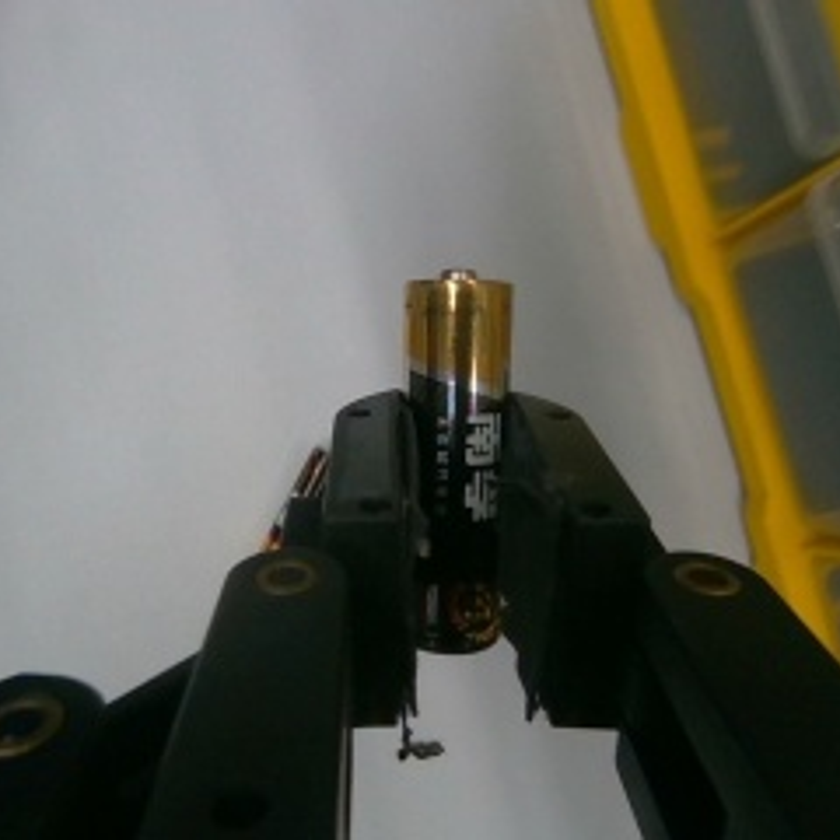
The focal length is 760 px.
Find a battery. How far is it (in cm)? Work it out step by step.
Position in the image: (456, 306)
Edges: (458, 271), (458, 652)
Span in pixels = 652 - 271 = 381 px
True span ≈ 5.0 cm
Depth = focal length × true span / span in pixels = 760 × 5.0 / 381 = 10.0 cm
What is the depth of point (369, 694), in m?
0.08
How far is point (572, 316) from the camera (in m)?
0.31
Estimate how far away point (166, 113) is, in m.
0.30
